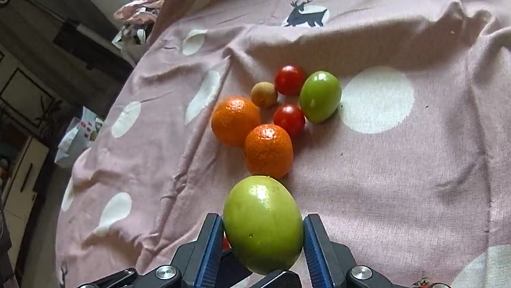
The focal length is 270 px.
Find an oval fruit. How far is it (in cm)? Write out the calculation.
Pixel: (261, 214)
Edges: (226, 233), (300, 214)
Size in pixels = sqrt((300 - 226)^2 + (233 - 214)^2) = 76 px
Real size: about 3.3 cm
Depth = focal length * real size / size in pixels = 270 * 3.3 / 76 = 11.7 cm
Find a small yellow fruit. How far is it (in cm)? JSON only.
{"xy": [264, 94], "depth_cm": 26.2}
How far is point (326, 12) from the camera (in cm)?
31.7
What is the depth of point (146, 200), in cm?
28.6
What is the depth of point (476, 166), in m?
0.139
